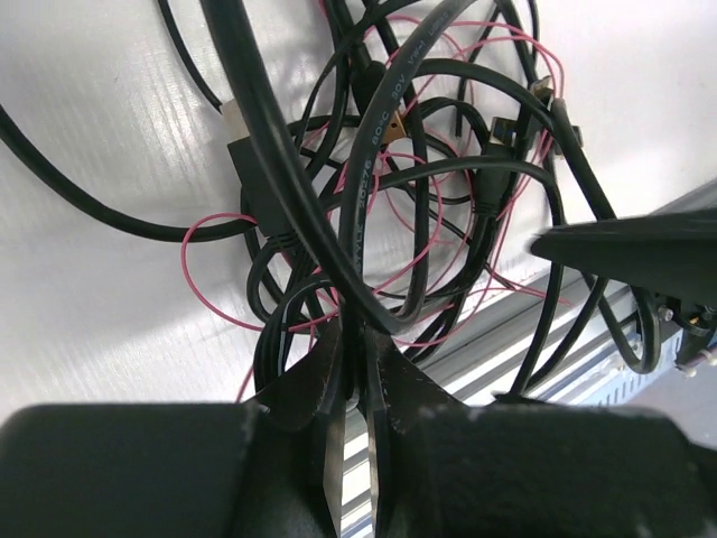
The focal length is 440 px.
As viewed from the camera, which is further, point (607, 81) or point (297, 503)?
point (607, 81)

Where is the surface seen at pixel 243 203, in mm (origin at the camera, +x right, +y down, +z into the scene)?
(-41, -31, 172)

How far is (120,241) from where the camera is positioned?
0.162m

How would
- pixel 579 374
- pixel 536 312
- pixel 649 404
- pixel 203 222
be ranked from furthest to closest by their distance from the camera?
pixel 649 404 > pixel 579 374 > pixel 536 312 > pixel 203 222

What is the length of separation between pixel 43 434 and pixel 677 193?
423 millimetres

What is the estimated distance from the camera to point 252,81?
64 millimetres

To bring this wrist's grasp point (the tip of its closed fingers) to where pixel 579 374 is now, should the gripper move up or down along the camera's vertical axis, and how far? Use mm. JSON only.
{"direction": "down", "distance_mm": 55}

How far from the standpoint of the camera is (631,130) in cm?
28.5

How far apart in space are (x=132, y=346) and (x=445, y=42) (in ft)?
0.631

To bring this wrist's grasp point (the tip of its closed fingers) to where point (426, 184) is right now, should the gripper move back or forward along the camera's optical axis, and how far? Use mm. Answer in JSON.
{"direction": "forward", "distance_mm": 20}

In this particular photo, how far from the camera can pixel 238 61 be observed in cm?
6.2

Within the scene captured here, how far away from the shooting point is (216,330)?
18.9cm

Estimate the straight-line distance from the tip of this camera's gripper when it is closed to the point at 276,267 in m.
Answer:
0.057

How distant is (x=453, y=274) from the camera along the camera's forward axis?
0.241 meters

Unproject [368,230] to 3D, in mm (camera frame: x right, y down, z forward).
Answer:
(9, -24, 208)

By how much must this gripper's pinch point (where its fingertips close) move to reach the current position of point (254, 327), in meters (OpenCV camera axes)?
(-0.038, 0.003, 0.038)

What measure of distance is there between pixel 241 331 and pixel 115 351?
4.9cm

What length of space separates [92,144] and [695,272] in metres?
0.183

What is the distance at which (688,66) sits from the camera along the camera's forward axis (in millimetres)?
296

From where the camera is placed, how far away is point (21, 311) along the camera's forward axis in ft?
0.506

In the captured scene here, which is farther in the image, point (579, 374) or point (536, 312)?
point (579, 374)

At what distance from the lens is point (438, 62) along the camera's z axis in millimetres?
167

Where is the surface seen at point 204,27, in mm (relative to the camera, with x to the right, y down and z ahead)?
(-51, -91, 154)

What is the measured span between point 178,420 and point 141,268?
0.495ft

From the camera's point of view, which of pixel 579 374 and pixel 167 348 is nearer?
pixel 167 348

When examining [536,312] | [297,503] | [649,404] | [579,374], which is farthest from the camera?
[649,404]

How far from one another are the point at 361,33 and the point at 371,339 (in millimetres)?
124
